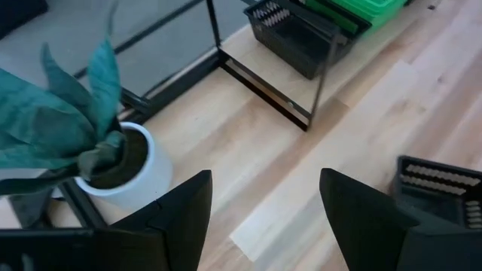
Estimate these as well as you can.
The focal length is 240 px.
**In a horizontally flipped print of this photo, which half, right or left, should you tell a friend to check for the part of the black basket seen at (437, 187)?**
Left.

**From the camera's view, which way, right or left, would the gripper need to slide to meet the potted plant seen at (64, 135)?**
Left.

